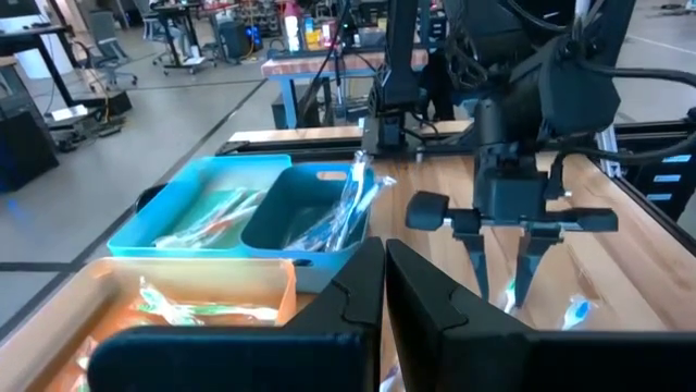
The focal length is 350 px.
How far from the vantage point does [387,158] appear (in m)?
0.72

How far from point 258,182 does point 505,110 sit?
456mm

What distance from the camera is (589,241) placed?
18.25 inches

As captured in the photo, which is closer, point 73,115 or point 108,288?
point 108,288

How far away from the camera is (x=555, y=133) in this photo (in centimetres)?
27.1

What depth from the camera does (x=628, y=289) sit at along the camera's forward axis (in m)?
0.39

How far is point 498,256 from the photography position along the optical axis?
457 millimetres

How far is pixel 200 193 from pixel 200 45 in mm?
5803

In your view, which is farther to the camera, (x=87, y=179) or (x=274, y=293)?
(x=87, y=179)

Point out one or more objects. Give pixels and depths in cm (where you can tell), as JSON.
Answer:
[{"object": "wooden table", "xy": [609, 250], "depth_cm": 44.5}, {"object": "dark teal bin", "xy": [315, 223]}, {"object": "light blue bin", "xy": [178, 201], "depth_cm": 58.2}, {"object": "orange bin", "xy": [185, 299], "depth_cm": 42.4}]

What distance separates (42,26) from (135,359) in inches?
179.53

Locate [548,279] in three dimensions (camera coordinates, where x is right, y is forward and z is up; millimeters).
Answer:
(236, 415, -95)

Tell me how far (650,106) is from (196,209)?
141.12 inches

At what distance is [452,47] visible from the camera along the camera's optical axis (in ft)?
1.19

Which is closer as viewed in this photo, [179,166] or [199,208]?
[199,208]

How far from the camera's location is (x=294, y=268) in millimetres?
382

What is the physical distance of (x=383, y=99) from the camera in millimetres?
640

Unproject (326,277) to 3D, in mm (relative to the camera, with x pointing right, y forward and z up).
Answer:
(-26, 399, -88)
